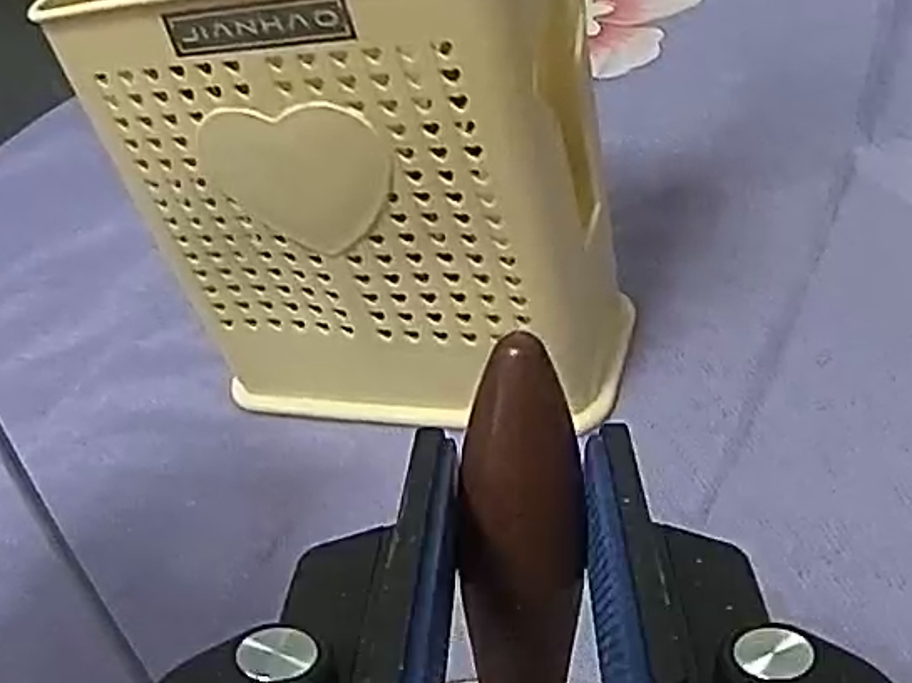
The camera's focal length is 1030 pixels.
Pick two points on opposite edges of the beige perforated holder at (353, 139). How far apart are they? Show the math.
True size ~ 13.5 cm
Opposite edges: (134, 200), (596, 134)
Apparent size = sqrt((596 - 134)**2 + (200 - 134)**2) = 467 px
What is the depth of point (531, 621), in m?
0.111
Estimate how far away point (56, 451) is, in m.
0.337
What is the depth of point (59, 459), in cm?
33.3
